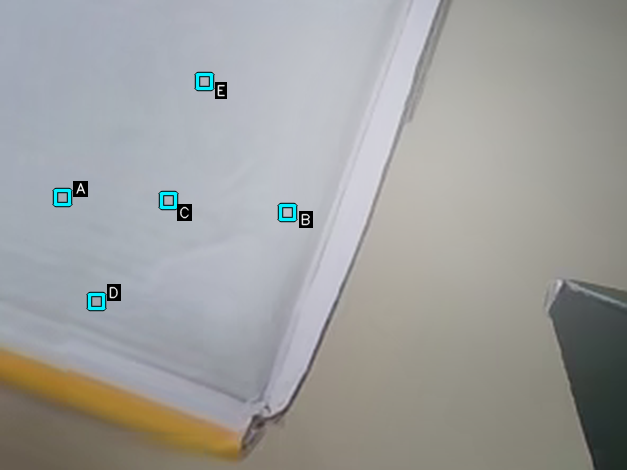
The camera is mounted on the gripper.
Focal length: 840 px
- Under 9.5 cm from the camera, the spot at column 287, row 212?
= no
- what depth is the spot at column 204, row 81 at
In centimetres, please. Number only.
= 21.5
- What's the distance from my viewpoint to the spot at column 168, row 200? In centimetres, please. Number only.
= 20.3
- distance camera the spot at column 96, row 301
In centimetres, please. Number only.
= 19.4
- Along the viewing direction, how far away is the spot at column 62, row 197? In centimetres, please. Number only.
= 20.4
